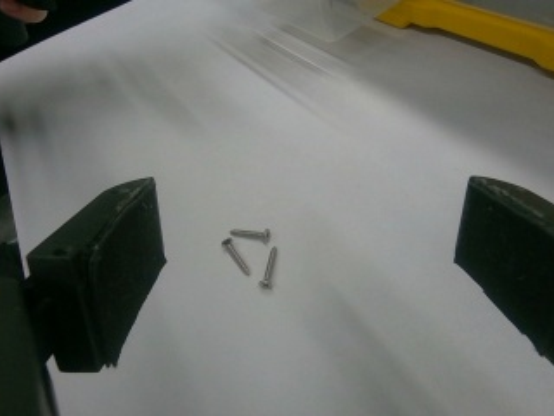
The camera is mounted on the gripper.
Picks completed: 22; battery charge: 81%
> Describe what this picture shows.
Three small metal screws lie on a white surface between two dark gripper jaws, with part of a clear and yellow plastic object at the top right.
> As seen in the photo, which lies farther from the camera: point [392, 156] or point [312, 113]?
point [312, 113]
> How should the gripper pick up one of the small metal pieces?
Close the jaws slowly and gently around its shaft so that it doesn't slip or roll away.
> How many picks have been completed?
22 picks
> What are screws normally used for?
Fastening things together
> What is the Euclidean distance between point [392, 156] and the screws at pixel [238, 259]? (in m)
0.107
